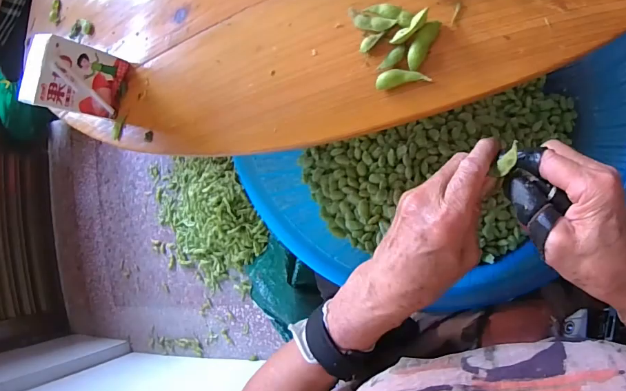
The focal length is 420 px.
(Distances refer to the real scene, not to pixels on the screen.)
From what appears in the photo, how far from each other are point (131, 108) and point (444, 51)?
306 mm

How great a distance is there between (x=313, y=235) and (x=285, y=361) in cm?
12.9

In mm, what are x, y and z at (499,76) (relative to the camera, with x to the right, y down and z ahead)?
(127, -84, 265)

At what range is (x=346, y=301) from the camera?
1.043 ft

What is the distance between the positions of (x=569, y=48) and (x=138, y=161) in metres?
1.412

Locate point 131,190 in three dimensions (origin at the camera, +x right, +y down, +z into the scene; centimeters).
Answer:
(-66.5, -1.0, 143.6)

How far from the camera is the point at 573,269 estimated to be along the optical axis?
0.751 feet

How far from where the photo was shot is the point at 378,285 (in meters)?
0.299

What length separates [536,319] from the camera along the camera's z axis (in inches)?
11.96

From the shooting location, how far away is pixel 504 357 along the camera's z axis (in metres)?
0.264

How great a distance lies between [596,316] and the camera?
0.889 feet

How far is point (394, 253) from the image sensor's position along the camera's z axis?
0.936ft

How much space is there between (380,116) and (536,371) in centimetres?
21.5

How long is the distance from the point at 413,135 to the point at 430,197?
170 mm

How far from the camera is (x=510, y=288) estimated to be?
0.334 metres

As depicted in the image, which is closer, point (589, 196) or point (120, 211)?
point (589, 196)

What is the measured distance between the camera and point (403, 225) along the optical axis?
0.918ft

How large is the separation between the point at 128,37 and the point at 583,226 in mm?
457

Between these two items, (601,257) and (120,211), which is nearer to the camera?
(601,257)

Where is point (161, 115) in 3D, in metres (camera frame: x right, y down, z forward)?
(-0.147, -0.073, 0.383)
